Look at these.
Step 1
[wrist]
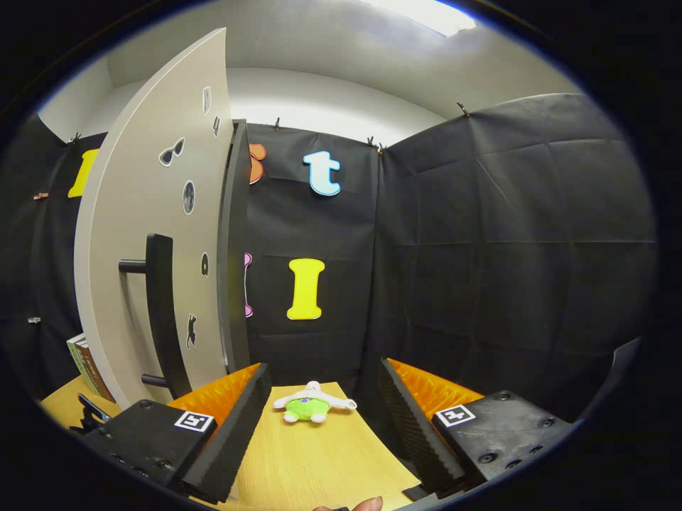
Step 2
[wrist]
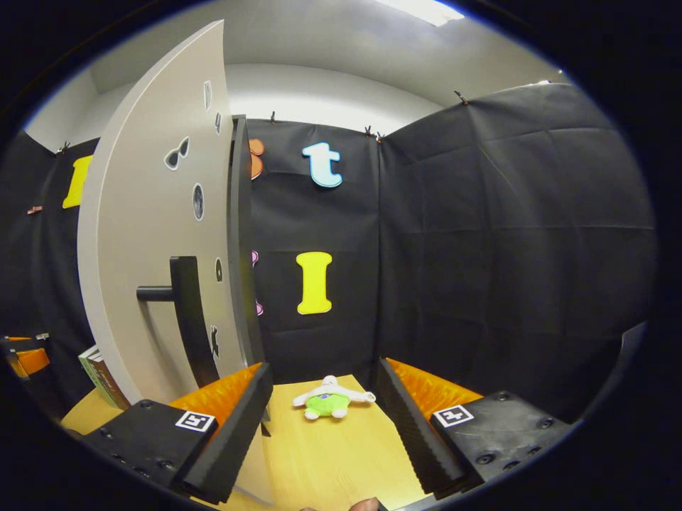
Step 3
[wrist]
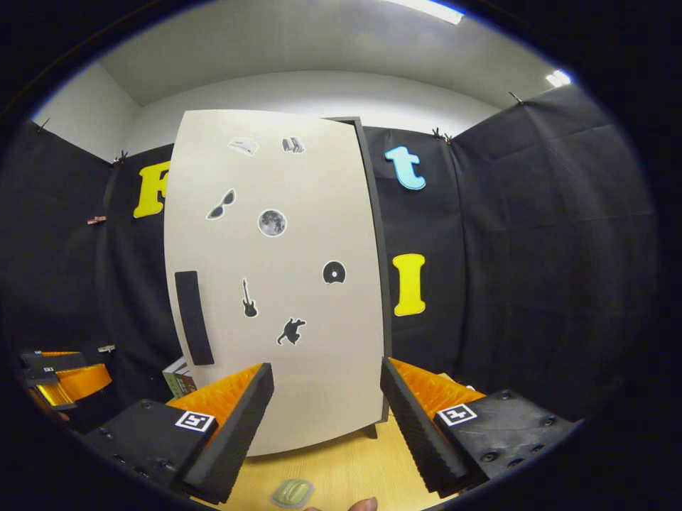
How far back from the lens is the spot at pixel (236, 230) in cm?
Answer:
27.0
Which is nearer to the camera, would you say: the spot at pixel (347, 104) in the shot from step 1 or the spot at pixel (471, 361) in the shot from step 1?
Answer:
spot at pixel (471, 361) in the shot from step 1
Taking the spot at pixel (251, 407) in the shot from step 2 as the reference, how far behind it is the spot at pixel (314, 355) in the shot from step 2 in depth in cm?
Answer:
83.0
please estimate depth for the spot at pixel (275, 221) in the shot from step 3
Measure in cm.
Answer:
29.9
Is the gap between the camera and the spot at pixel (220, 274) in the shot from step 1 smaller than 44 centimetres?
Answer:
Yes
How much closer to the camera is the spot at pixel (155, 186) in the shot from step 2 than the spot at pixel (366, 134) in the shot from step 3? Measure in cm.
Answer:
80.8
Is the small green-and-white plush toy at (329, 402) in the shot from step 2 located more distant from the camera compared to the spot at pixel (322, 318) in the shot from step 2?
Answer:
No
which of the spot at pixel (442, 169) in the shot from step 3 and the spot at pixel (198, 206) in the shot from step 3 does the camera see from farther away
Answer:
spot at pixel (442, 169) in the shot from step 3
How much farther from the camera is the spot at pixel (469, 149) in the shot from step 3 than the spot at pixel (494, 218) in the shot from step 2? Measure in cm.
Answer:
27.7
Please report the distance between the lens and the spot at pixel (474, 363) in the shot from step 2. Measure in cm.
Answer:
58.7
